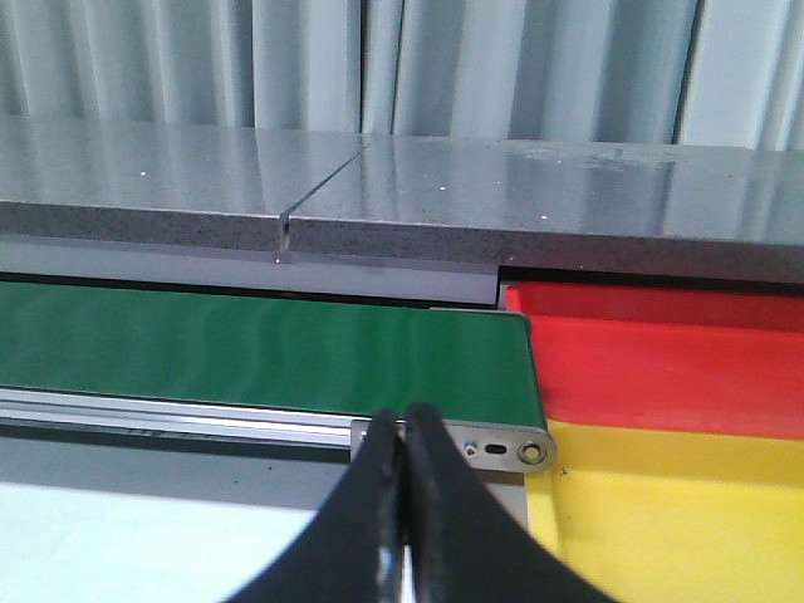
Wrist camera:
Question: Need to align with the yellow tray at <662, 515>: what's my horizontal and vertical correction?
Answer: 0.154m to the right and 0.188m down

Question: Looking at the image, is the small metal bracket at <493, 446> situated on the gripper's left or right?
Answer: right

